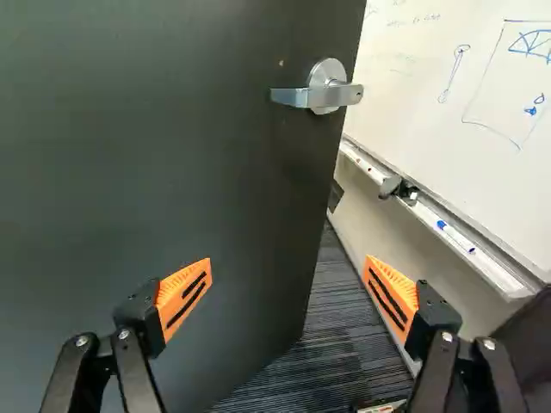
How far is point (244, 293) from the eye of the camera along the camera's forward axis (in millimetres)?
518

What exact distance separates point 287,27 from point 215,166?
0.20 m

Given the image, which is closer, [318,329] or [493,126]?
[493,126]

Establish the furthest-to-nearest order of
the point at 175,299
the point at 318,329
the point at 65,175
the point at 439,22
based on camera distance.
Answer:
the point at 318,329
the point at 439,22
the point at 65,175
the point at 175,299

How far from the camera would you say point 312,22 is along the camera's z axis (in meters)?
0.28

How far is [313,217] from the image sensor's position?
51.3 cm

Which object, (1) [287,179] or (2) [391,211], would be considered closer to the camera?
(1) [287,179]

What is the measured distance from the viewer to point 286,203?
0.43 meters

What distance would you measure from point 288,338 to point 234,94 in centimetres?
90.6

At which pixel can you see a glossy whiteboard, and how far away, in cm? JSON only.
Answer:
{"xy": [465, 104], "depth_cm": 54.3}

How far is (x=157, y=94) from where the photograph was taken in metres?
0.22

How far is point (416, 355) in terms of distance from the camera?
114mm

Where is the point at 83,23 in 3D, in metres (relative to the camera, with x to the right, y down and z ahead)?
(-0.169, -0.163, 0.166)

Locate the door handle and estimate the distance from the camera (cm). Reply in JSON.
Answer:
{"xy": [326, 95], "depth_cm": 27.7}

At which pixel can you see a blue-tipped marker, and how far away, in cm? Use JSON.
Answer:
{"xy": [454, 237], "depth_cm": 56.4}

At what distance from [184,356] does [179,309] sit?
49.9 cm

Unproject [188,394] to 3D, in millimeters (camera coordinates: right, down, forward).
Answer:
(-286, 550, 620)

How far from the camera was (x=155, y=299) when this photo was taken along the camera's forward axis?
0.405 ft

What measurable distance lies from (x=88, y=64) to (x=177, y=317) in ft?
0.77

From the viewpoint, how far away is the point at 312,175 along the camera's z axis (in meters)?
0.43

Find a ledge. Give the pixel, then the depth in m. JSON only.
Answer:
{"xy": [494, 272], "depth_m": 0.466}
